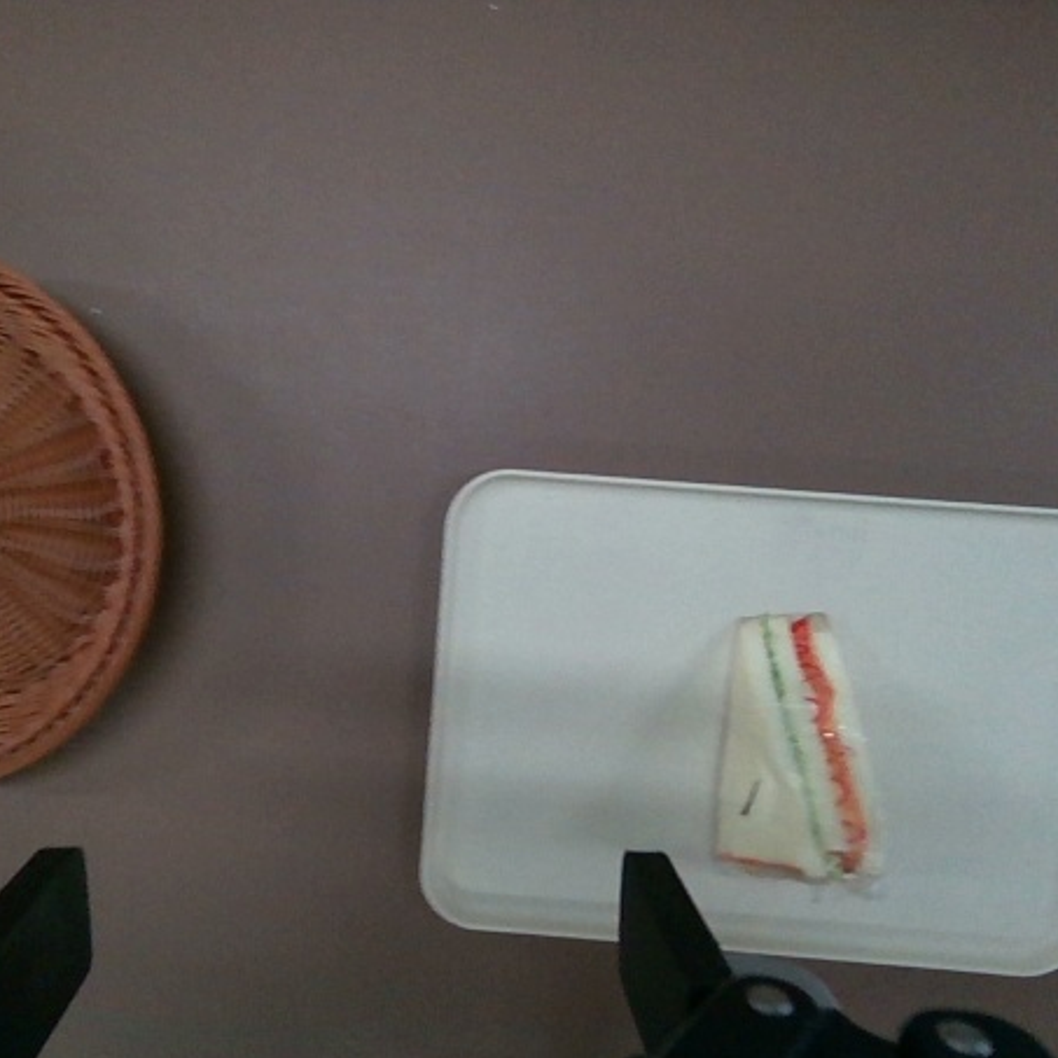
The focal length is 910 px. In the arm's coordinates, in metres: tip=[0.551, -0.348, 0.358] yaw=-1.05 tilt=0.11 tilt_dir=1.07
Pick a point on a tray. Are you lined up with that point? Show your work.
Tray: pixel (596, 592)
Going straight down, the gripper lands at: (440, 617)
Error right in the image ≈ 0.088 m
Error up in the image ≈ 0.014 m
Image right, in the arm's axes = (cos(yaw), sin(yaw)) = (cos(-1.05), sin(-1.05)) = (0.498, -0.867)
Image up, in the arm's axes = (-sin(yaw), cos(yaw)) = (0.867, 0.498)
Move = error right × image right + error up × image up = 0.088 × (0.498, -0.867) + 0.014 × (0.867, 0.498) = (0.056, -0.069) m
Target = tip + move = (0.551, -0.348) + (0.056, -0.069) = (0.607, -0.417) m
Distance to move = √(0.056² + (-0.069)²) = 0.089 m
Lined up (within 0.02 m)? 0.089 ≥ 0.02, so no
